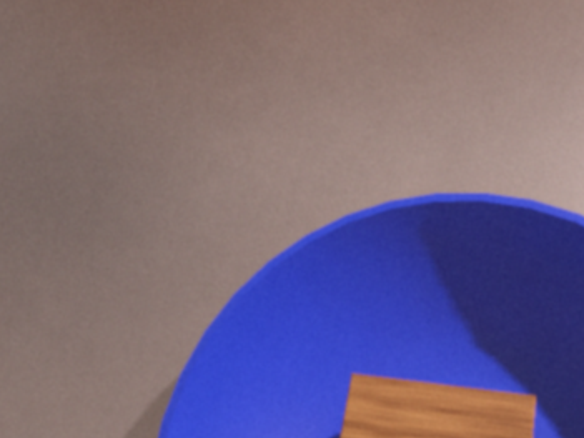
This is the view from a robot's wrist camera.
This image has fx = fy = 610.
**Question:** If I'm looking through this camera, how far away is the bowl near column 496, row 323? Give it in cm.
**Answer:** 20.7 centimeters

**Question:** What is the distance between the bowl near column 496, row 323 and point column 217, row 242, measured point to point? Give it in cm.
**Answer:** 12.8 centimeters

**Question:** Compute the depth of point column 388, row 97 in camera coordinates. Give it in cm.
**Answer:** 28.3 centimeters

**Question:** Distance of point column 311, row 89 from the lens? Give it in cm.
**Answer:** 30.0 centimeters

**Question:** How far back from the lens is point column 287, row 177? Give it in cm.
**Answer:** 28.0 centimeters

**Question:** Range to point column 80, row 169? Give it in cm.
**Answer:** 32.4 centimeters

